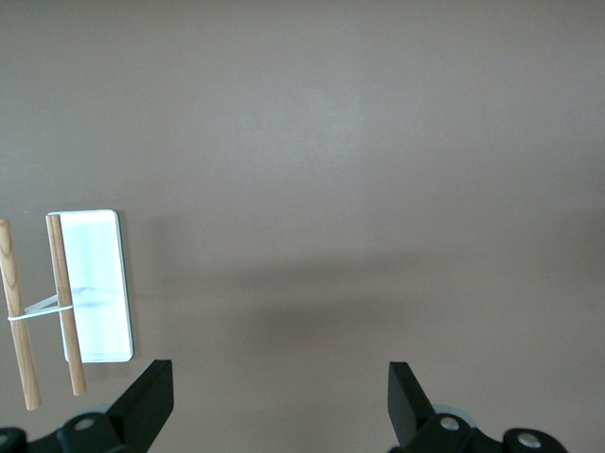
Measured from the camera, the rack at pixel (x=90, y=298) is 22.3 in away.
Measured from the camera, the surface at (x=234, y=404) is 23.1 in away.
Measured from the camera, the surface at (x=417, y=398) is 4.7 in away.
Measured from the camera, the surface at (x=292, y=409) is 23.0 in away.
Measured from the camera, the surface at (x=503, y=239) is 21.1 in away.
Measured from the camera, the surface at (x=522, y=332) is 21.8 in away.
